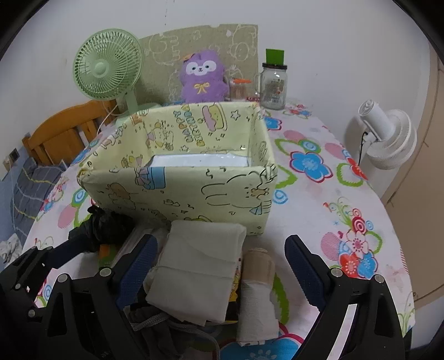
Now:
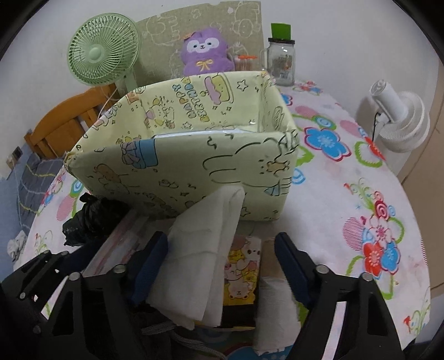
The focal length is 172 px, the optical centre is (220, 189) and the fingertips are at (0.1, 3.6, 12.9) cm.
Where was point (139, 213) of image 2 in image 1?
[145, 227]
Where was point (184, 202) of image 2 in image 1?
[183, 218]
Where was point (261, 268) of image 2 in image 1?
[243, 272]
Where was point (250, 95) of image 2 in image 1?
[242, 124]
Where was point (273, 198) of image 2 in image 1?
[256, 217]
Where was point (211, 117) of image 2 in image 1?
[207, 142]
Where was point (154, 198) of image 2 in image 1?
[158, 214]
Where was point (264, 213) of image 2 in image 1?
[249, 228]
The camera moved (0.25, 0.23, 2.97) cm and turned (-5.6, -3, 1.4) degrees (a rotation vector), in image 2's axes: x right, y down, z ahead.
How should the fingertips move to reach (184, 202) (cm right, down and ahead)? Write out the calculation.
Same point in image 1: (183, 218)
Lens distortion: small
Corrected for the turn = (183, 218) rotated by (5.6, 3, -1.4) degrees = (193, 202)
Shift in x = 193 - 184 = 9 px, too small to triangulate
Depth by eye ≈ 14.0 cm
Right of the camera = (x - centre x) * depth / focal length = (184 - 220) * 14.0 / 172 = -2.9 cm
Down from the camera = (y - centre y) * depth / focal length = (202 - 189) * 14.0 / 172 = 1.1 cm
Offset = (right, down, depth) - fingertips = (-2.9, 1.1, 14.0) - (0.1, 3.6, 12.9) = (-3.0, -2.5, 1.1) cm
Would the fingertips close on that exact spot? no
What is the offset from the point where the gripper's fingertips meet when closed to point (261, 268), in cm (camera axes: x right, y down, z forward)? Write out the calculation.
Same point in image 1: (243, 272)
Lens distortion: too large to triangulate
Depth by eye ≈ 11.4 cm
Right of the camera ≈ 3.0 cm
Down from the camera ≈ 5.8 cm
Offset = (right, down, depth) - fingertips = (3.0, 5.8, 11.4) - (0.1, 3.6, 12.9) = (2.9, 2.2, -1.5) cm
Would the fingertips close on that exact spot? maybe
